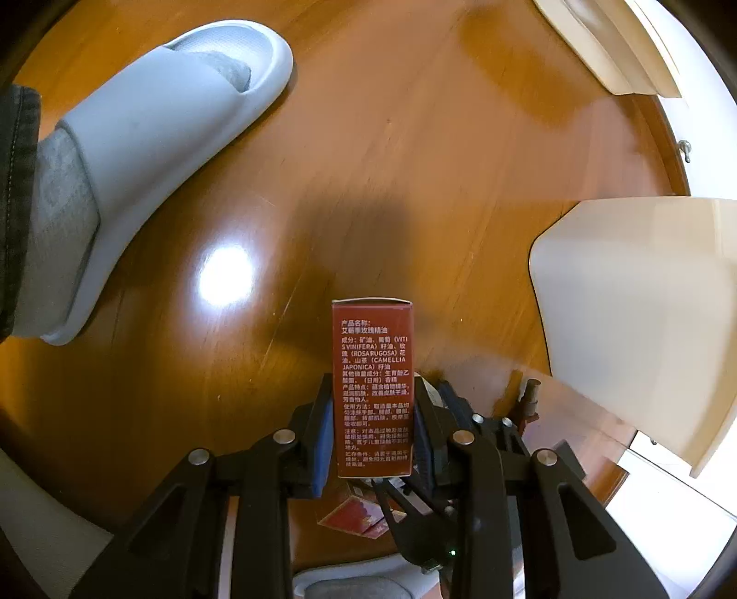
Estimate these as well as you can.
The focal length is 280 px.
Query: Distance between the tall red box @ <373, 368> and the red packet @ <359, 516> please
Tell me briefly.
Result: I'd say 27.2 cm.
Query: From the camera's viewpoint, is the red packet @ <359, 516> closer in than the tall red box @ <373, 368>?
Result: No
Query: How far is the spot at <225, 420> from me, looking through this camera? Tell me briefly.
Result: Approximately 20.7 cm.
